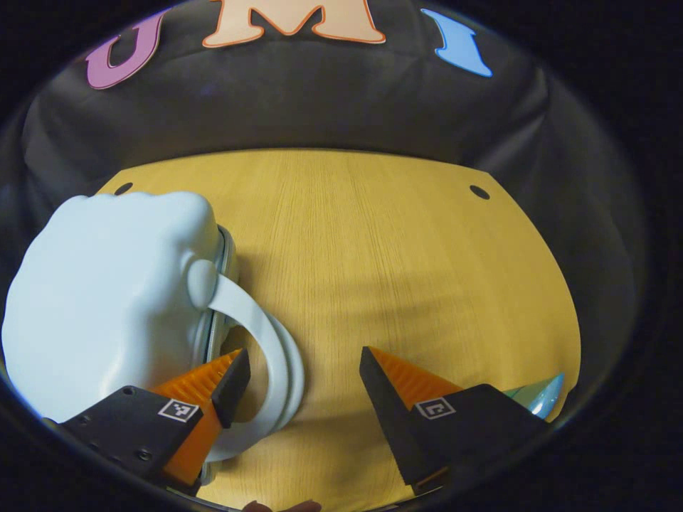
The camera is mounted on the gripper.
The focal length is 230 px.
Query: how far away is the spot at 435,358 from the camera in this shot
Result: 219 millimetres.
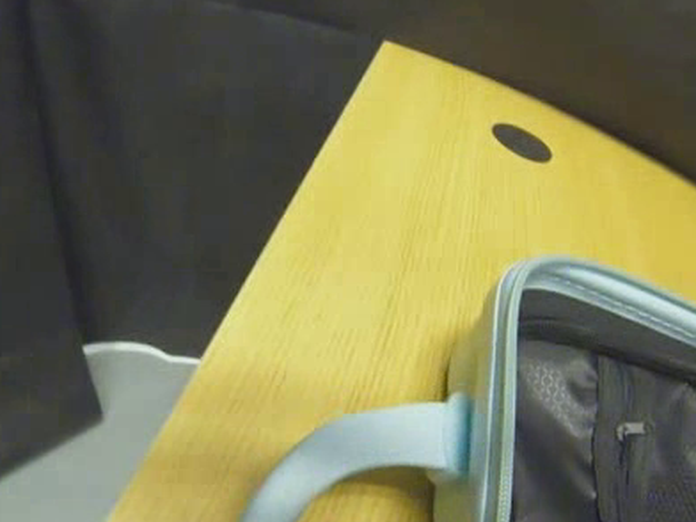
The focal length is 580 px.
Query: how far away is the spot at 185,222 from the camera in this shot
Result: 678 millimetres.
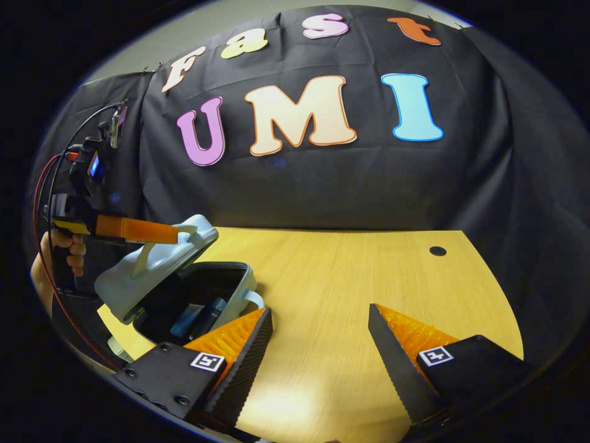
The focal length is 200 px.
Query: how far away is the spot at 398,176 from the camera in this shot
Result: 574 millimetres.
